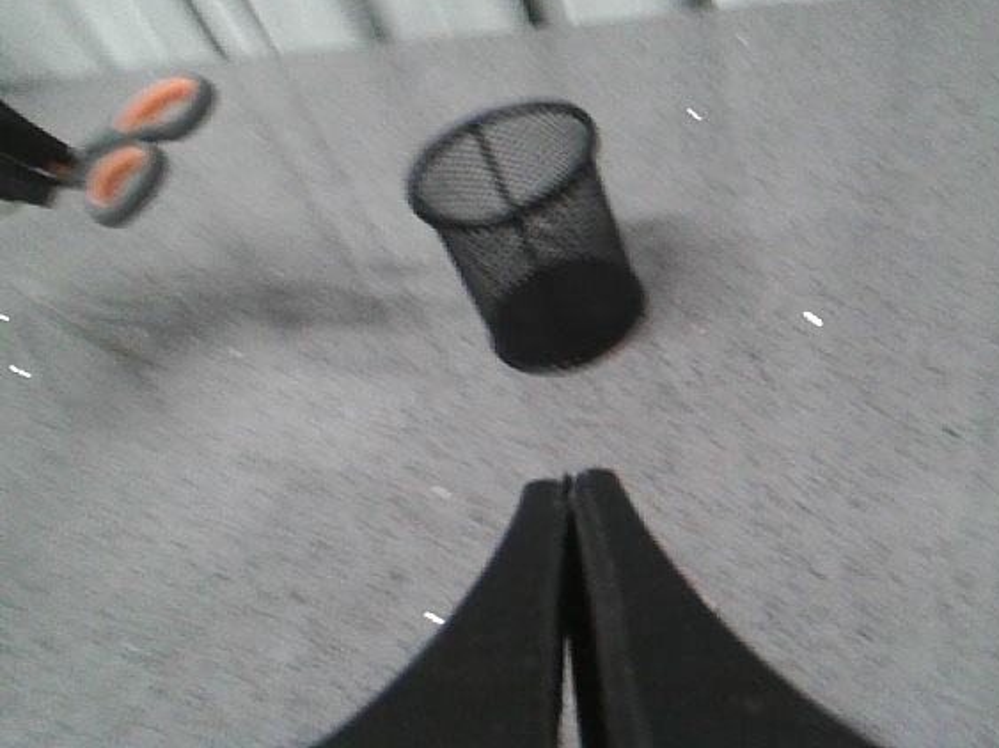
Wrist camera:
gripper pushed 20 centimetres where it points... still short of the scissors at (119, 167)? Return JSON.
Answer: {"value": true}
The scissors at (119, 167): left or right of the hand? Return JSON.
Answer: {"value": "left"}
